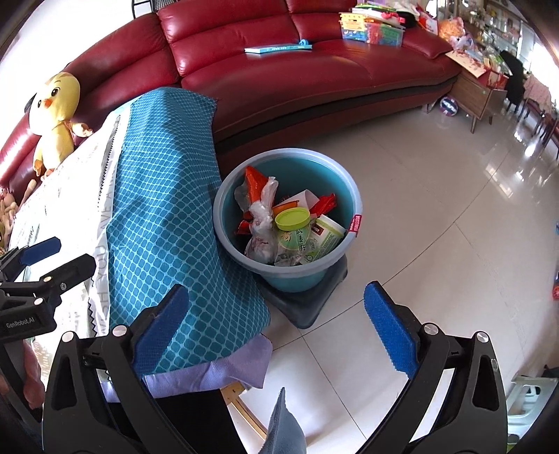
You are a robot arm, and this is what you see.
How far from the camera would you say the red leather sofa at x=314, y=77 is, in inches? 25.0 in
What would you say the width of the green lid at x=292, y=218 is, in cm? 5.6 cm
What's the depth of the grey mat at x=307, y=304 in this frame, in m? 0.536 m
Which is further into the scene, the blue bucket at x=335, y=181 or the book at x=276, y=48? the book
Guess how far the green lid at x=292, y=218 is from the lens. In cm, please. 33.7 cm
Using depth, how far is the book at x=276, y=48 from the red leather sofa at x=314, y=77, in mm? 324 mm
